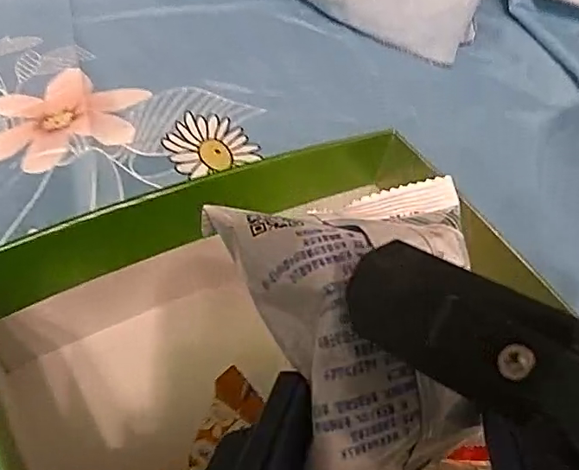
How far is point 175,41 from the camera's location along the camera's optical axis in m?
0.38

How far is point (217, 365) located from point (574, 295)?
22.6 centimetres

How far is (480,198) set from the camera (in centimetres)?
34.4

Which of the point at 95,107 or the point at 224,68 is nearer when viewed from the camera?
the point at 95,107

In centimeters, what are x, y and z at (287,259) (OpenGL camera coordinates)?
(0.0, -0.5, -11.2)

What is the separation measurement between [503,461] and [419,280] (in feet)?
0.13

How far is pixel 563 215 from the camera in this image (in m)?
0.36

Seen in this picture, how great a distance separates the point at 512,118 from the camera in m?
0.44

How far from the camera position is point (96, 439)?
19.1cm

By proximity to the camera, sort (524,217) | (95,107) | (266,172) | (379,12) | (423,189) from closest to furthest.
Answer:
(423,189) < (266,172) < (95,107) < (524,217) < (379,12)

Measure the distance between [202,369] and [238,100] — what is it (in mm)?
193

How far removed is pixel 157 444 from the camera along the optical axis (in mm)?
195

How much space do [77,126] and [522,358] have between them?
0.930 feet

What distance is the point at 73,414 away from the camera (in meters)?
0.20

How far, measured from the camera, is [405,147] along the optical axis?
0.24 meters

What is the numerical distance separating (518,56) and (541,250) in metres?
0.26

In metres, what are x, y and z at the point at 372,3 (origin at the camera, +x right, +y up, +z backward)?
(0.065, 0.207, -0.435)

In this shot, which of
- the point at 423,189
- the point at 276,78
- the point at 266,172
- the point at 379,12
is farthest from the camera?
the point at 379,12

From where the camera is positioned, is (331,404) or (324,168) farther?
(324,168)

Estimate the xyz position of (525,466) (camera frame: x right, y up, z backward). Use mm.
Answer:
(38, -39, -76)

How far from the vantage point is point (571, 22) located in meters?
0.47

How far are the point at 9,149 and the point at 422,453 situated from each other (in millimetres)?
281

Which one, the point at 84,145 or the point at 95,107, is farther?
the point at 95,107
